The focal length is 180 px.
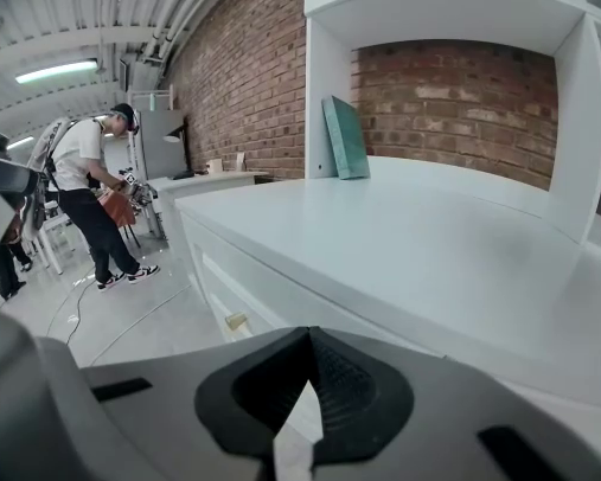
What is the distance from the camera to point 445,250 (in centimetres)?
12.5

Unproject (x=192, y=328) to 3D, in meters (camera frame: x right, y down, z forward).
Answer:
(-0.589, 0.478, 0.838)

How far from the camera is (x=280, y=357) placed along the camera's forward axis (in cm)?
7.8

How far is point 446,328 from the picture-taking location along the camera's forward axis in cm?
5.9

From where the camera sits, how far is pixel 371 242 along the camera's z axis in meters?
0.136

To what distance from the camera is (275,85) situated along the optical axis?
0.821 m

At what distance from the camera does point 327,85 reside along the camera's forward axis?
1.475 ft

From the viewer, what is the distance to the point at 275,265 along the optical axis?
130mm

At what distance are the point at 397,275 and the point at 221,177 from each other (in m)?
0.986

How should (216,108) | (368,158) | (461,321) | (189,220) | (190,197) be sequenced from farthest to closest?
1. (216,108)
2. (368,158)
3. (190,197)
4. (189,220)
5. (461,321)

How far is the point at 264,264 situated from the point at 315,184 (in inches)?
12.58

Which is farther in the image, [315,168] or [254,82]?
[254,82]

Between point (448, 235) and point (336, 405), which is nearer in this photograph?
point (336, 405)

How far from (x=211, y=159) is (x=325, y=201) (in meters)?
1.761

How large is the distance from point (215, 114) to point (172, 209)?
1.097 m

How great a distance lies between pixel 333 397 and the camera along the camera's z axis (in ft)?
0.253

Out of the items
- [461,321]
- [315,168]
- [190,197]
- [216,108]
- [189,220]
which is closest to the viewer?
[461,321]

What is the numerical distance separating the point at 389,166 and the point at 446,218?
438 millimetres

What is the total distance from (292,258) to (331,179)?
461mm

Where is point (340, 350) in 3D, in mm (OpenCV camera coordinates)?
(20, 54, 79)

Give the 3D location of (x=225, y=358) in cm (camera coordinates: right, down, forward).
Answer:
(-3.3, 5.2, 6.8)

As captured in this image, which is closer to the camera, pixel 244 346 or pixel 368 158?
pixel 244 346

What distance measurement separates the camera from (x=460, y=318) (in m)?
0.062
